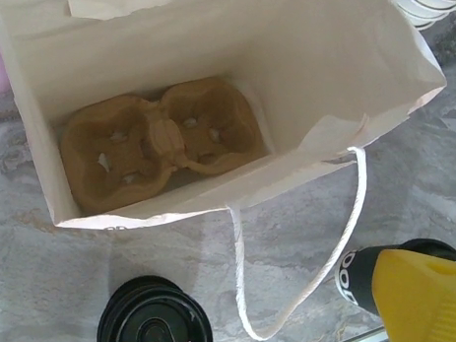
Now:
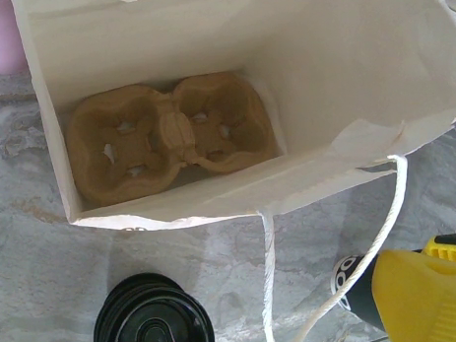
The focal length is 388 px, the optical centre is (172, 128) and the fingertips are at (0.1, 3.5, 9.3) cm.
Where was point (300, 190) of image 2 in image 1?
[269, 184]
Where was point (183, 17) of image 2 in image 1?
[161, 29]
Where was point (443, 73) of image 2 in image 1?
[401, 68]
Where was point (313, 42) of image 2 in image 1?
[289, 45]
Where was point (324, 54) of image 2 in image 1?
[299, 55]
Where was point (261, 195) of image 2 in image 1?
[235, 191]
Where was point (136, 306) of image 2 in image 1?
[134, 306]
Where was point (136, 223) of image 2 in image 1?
[116, 222]
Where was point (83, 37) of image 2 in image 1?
[67, 54]
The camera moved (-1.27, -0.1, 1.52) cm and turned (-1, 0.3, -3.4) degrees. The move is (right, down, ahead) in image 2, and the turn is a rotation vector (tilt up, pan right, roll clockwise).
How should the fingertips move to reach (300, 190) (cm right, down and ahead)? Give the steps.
Match in image 1: (269, 184)
Lens distortion: small
With the camera's turn undone = (269, 184) rotated by (1, -0.3, 3.4) degrees = (263, 183)
Parallax in x = 263 - 300 = -37 px
Pixels from centre = 263 - 172 = 91 px
Depth = (focal length × move right - pixels from centre × move ahead) / parallax = (388 × (-1.27) - 91 × 1.52) / (-37) = (-492.76 - 138.32) / (-37) = -631.08 / (-37) = 17.1 cm
Right of the camera = (x - centre x) × depth / focal length = (300 - 172) × 17.1 / 388 = 5.6 cm
Down from the camera = (y - centre y) × depth / focal length = (190 - 128) × 17.1 / 388 = 2.7 cm
Offset = (right, down, depth) - fingertips = (5.6, 2.7, 17.1) - (0.1, 3.5, 9.3) = (5.5, -0.8, 7.8) cm
Would closing now pinch that exact spot? no
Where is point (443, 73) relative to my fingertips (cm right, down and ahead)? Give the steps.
Match in image 1: (401, 68)
Lens distortion: small
With the camera's turn undone = (401, 68) rotated by (1, -0.3, 3.4) degrees = (402, 75)
Parallax in x = 402 - 443 = -41 px
Pixels from centre = 402 - 172 = 230 px
Depth = (focal length × move right - pixels from centre × move ahead) / parallax = (388 × (-1.27) - 230 × 1.52) / (-41) = (-492.76 - 349.6) / (-41) = -842.36 / (-41) = 20.5 cm
Right of the camera ≈ 14.5 cm
Down from the camera ≈ -3.0 cm
Offset = (right, down, depth) - fingertips = (14.5, -3.0, 20.5) - (0.1, 3.5, 9.3) = (14.4, -6.5, 11.2) cm
Would closing now pinch that exact spot? no
